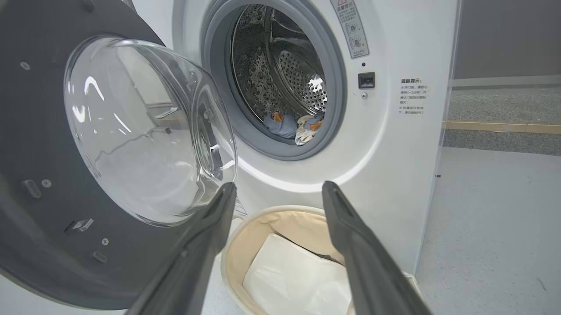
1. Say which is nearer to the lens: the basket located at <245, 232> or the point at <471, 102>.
basket located at <245, 232>
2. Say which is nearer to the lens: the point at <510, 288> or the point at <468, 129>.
point at <510, 288>
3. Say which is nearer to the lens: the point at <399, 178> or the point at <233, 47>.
point at <399, 178>
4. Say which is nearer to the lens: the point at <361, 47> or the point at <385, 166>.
point at <361, 47>
